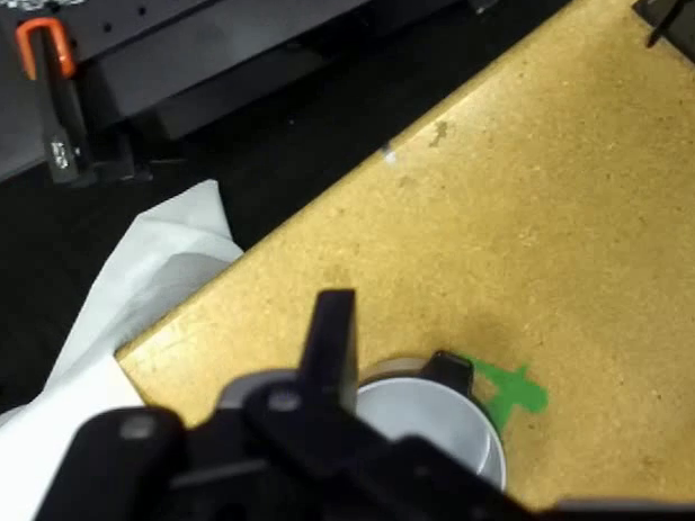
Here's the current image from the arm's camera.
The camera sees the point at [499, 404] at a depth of 574mm.
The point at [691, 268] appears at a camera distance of 539mm.
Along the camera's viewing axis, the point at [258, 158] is 1357mm out.
